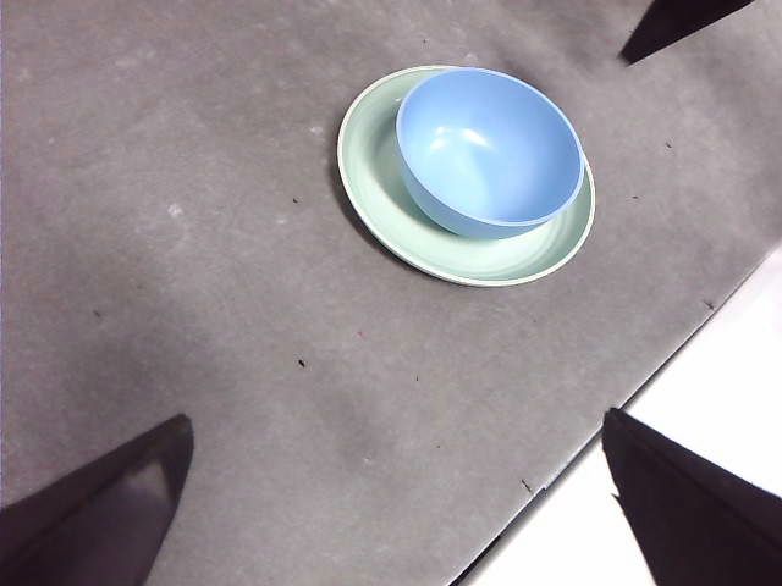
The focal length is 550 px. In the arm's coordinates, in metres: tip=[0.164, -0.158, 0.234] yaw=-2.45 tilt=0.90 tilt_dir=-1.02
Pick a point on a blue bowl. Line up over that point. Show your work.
Blue bowl: at (490, 147)
Spot straight below the gripper: (333, 540)
Gap right in the picture ≈ 0.106 m
Gap up in the picture ≈ 0.286 m
Picture right, in the arm's axes = (cos(yaw), sin(yaw)) = (cos(-2.45), sin(-2.45)) = (-0.770, -0.638)
Picture up, in the arm's axes = (-sin(yaw), cos(yaw)) = (0.638, -0.770)
Move = gap right × picture right + gap up × picture up = 0.106 × (-0.770, -0.638) + 0.286 × (0.638, -0.770) = (0.101, -0.288) m
Goal = tip + move = (0.164, -0.158) + (0.101, -0.288) = (0.265, -0.446) m
Length of the move = √(0.101² + (-0.288)²) = 0.305 m
Lined up to begin with (within 0.02 m)? 0.305 ≥ 0.02, so no
